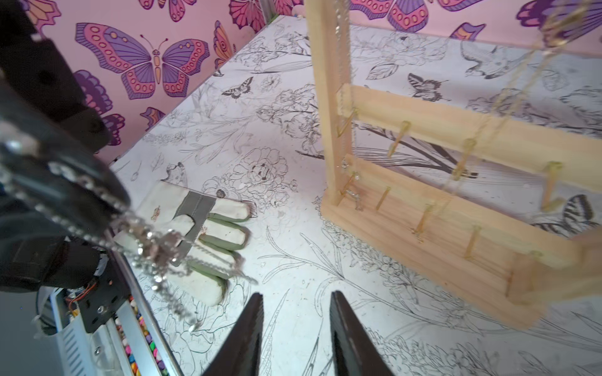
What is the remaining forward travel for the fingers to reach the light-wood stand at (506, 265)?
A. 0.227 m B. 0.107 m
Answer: B
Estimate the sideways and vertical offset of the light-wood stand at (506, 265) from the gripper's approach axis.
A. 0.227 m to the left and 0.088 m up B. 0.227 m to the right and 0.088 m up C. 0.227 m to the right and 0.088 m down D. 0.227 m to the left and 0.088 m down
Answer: C
